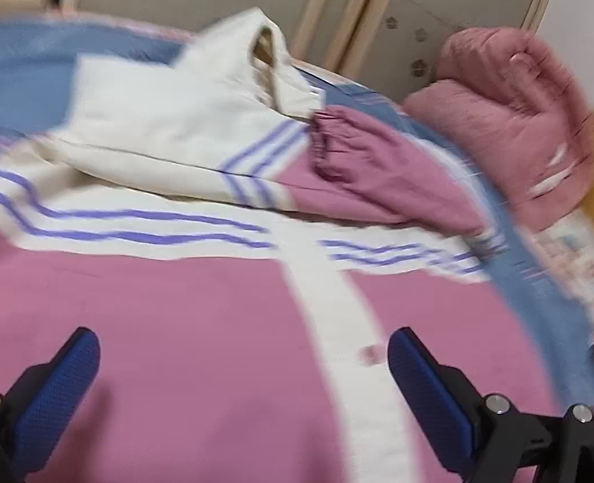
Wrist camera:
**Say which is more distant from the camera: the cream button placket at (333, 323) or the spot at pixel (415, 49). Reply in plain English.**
Between the cream button placket at (333, 323) and the spot at pixel (415, 49), the one lying at greater depth is the spot at pixel (415, 49).

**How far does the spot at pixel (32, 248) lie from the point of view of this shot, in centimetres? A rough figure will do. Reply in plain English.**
From where the picture was taken, the spot at pixel (32, 248) is about 16cm away.

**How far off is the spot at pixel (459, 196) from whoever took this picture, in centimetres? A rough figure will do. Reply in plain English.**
The photo places the spot at pixel (459, 196) at a depth of 42cm.

